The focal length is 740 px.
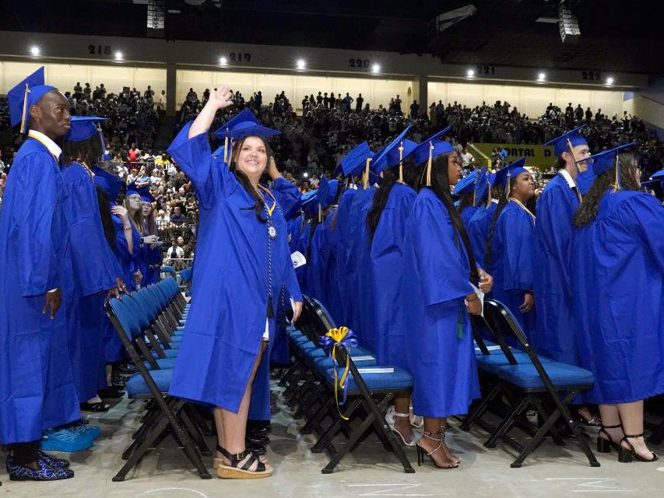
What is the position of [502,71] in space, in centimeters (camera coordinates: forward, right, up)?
(3141, 720, 748)

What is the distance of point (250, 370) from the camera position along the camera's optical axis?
3636mm

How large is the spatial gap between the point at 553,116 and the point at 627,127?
296 cm

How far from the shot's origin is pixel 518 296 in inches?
216

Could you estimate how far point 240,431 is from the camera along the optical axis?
3.72m

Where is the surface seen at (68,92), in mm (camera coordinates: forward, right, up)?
(29648, -10461, 6236)

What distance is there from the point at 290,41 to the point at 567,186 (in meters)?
25.2

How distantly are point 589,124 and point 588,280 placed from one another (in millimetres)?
27506

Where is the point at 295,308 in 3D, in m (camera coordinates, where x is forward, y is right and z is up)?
(3.87, -0.19, -0.31)

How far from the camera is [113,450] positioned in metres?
4.31

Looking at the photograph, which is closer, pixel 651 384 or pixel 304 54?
pixel 651 384

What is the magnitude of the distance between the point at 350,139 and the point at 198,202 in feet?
71.2

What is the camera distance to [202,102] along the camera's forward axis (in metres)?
28.5

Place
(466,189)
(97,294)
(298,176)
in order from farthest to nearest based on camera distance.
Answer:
(298,176) → (466,189) → (97,294)

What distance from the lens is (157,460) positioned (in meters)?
4.07

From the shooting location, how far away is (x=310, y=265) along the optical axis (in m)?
7.54

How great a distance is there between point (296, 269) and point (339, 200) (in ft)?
5.70

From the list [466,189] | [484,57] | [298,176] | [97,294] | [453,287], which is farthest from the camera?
[484,57]

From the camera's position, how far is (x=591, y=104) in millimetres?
34394

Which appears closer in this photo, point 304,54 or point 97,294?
point 97,294

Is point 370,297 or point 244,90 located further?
point 244,90

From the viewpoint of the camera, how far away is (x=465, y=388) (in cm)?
392

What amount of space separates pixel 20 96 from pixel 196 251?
128 centimetres
